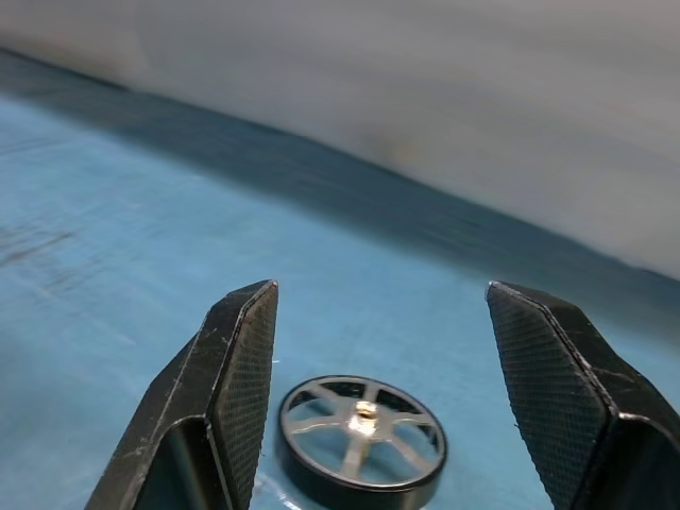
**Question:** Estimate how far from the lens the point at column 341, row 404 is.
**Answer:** 222 millimeters

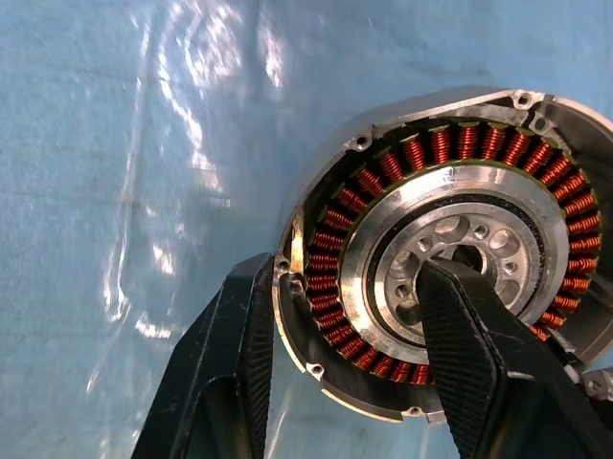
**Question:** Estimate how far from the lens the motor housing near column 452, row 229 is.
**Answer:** 100 millimeters

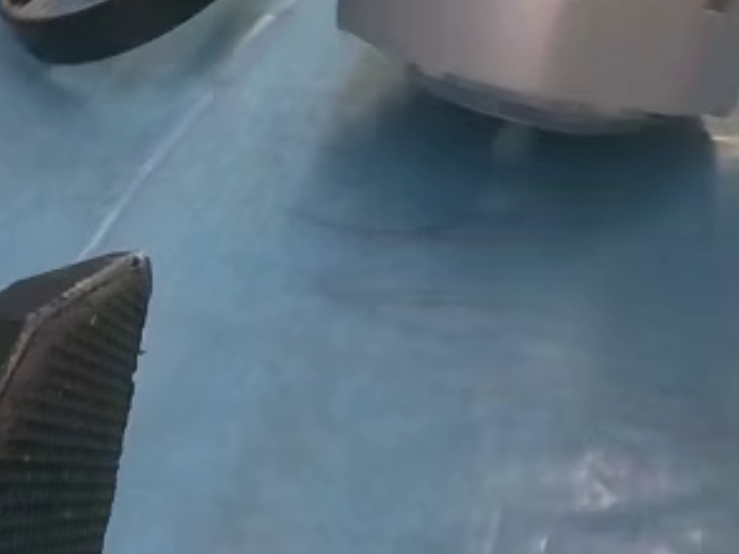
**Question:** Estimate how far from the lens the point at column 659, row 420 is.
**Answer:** 185 millimeters

